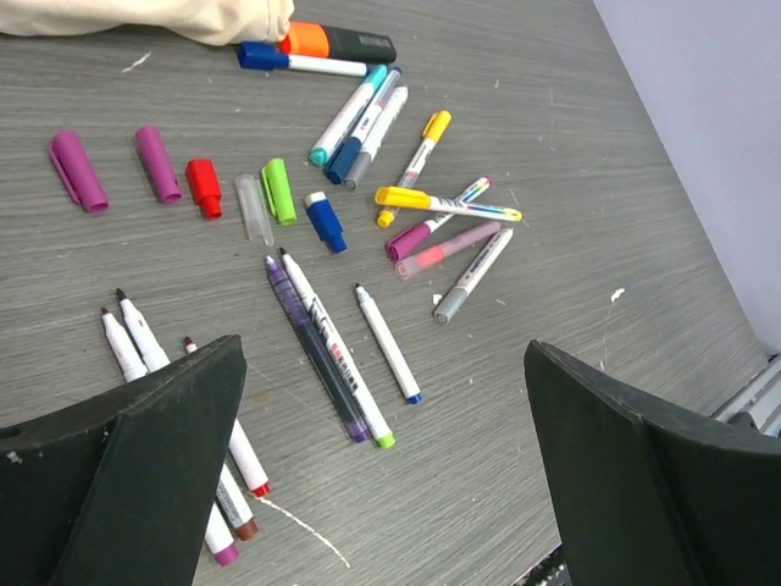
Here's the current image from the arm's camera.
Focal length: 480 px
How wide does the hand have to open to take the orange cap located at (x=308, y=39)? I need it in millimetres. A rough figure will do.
32 millimeters, roughly.
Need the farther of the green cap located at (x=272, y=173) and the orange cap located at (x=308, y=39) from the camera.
The orange cap is more distant.
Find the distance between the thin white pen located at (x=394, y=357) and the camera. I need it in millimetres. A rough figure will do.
Approximately 301 millimeters.
